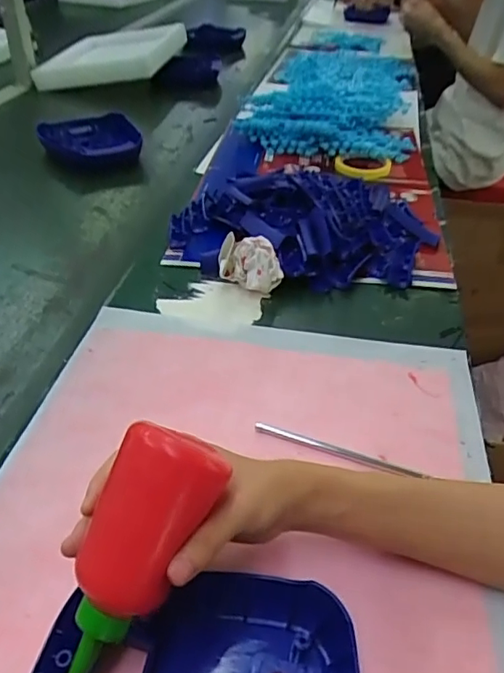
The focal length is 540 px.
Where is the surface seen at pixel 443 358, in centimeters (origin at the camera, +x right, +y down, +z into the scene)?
(20.2, 2.3, 56.9)

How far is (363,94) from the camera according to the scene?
3.567 feet

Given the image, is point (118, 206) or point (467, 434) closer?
point (467, 434)

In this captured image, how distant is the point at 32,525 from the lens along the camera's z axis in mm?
399

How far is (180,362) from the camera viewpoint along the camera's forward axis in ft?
1.79

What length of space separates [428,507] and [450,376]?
0.21 m

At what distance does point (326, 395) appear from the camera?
519mm

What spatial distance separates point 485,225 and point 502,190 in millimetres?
653

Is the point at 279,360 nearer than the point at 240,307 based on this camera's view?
Yes

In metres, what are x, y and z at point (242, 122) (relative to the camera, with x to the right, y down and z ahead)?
(-0.018, -0.399, 1.005)

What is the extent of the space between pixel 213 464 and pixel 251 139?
82.0cm

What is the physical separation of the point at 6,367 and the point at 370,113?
809 millimetres

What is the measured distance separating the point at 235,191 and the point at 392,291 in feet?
0.86

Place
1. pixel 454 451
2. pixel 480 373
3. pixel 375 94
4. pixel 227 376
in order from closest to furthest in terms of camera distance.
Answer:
pixel 454 451 < pixel 227 376 < pixel 375 94 < pixel 480 373

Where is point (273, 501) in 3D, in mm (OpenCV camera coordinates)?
(14, 104, 342)

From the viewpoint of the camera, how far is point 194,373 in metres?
0.54

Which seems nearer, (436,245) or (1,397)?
(1,397)

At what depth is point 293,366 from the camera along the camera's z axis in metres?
0.54

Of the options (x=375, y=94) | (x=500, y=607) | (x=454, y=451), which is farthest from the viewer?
(x=375, y=94)

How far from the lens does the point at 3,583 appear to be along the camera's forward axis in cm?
36.8

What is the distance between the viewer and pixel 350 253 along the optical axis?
0.67 metres

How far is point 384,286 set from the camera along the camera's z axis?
674mm

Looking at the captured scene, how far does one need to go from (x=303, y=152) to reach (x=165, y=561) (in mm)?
818
